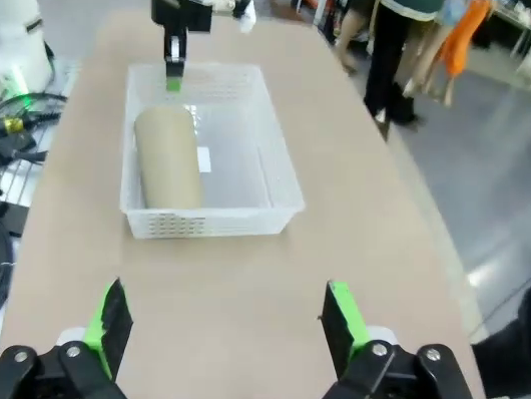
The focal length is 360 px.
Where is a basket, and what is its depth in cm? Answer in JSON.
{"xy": [253, 196], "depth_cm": 51.2}
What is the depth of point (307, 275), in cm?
43.8
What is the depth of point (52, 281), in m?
0.383
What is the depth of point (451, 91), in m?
2.477
